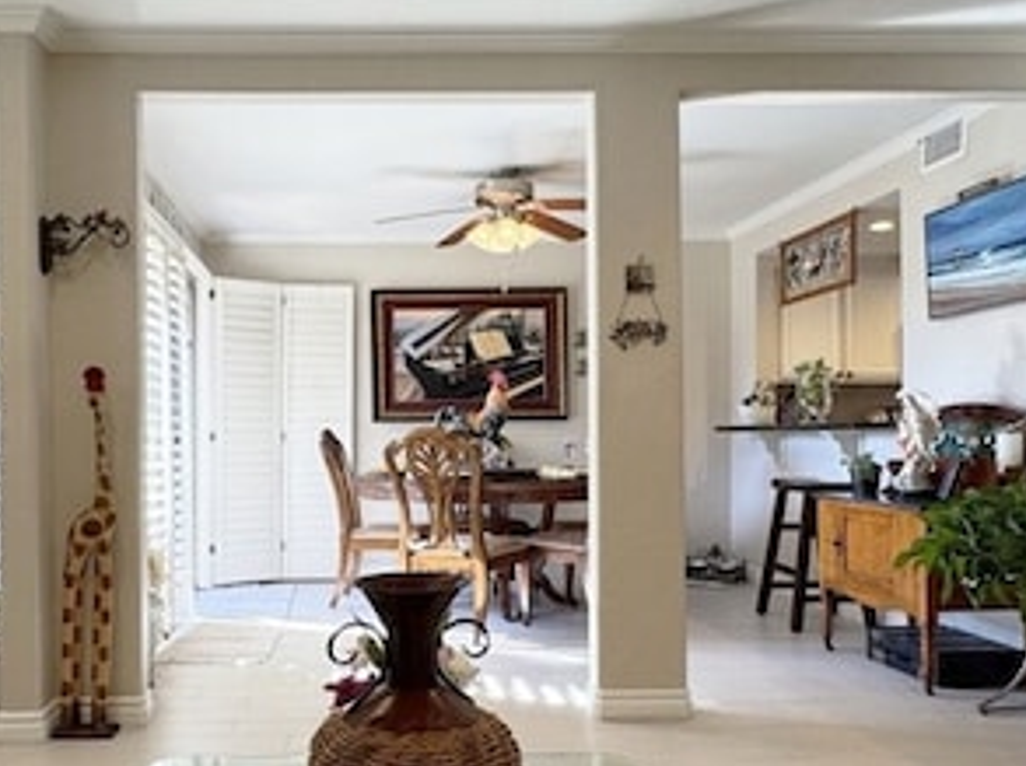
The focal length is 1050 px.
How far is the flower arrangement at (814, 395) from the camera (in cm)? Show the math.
Edges: (814, 358), (814, 423)
Real size ≈ 34.7 cm
Size in pixels = 423 − 358 = 65 px
Distance = focal length × real size / size in pixels = 1050 × 34.7 / 65 = 560.5 cm
